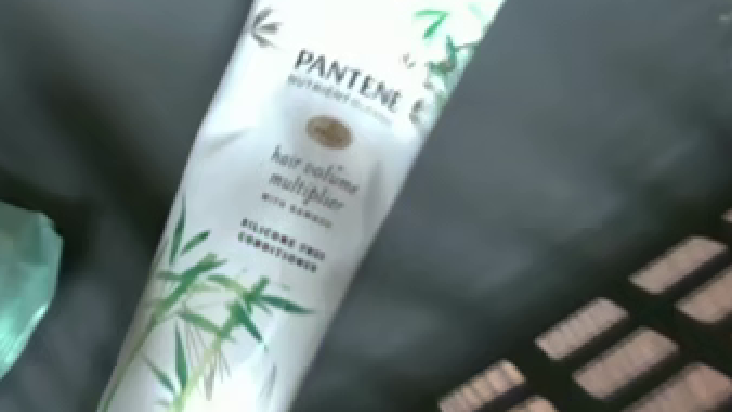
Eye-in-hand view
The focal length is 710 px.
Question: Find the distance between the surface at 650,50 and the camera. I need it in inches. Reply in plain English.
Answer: 9.2 in or so.

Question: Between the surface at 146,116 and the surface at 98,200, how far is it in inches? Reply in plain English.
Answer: Roughly 1.2 in.

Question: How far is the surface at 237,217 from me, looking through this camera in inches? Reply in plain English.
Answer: Estimated at 7.3 in.

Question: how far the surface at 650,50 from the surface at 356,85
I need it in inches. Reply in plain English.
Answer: I get 4.2 in.

